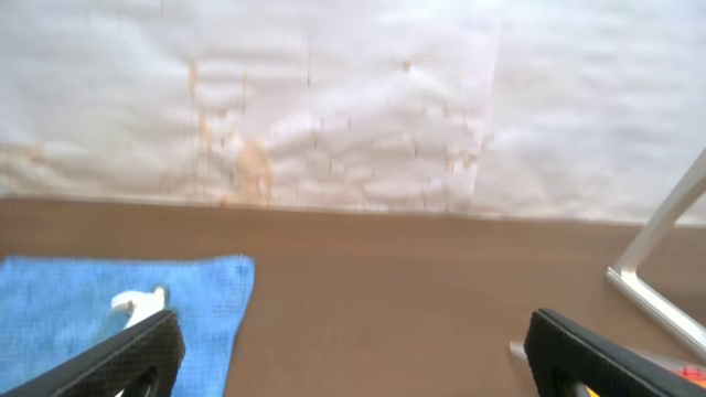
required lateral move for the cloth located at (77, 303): left
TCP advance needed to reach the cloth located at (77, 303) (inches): 7.7
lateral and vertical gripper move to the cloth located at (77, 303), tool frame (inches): 11.6 left, 7.5 down
